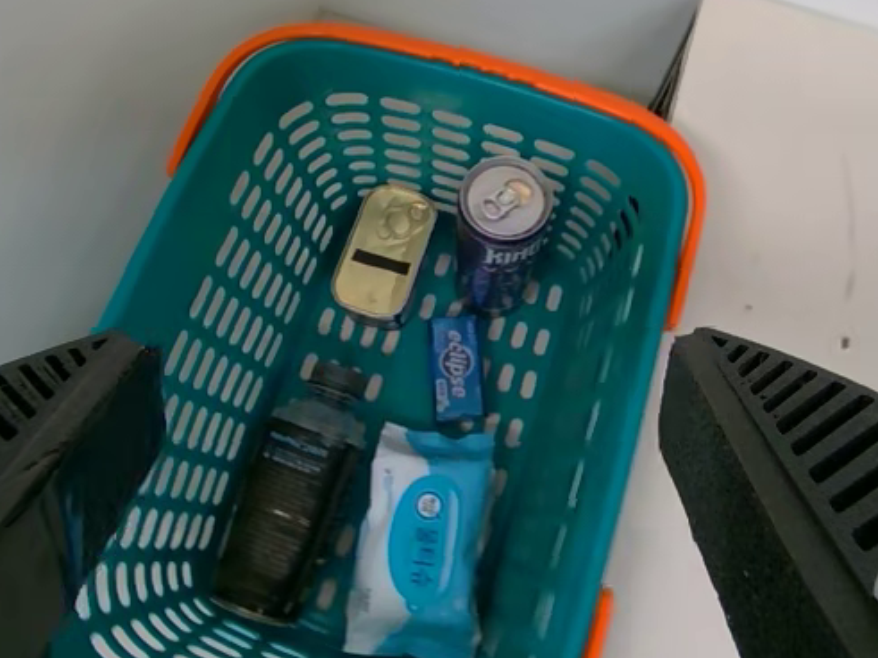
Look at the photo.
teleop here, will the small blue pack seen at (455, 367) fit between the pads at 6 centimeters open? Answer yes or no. Yes.
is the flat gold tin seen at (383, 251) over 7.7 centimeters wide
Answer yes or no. No.
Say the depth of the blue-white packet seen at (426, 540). About 43.9 centimeters.
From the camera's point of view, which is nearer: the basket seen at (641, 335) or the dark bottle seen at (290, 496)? The basket.
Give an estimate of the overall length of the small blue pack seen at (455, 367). About 7.4 centimeters.
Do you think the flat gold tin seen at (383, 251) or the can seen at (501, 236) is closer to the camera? The can.
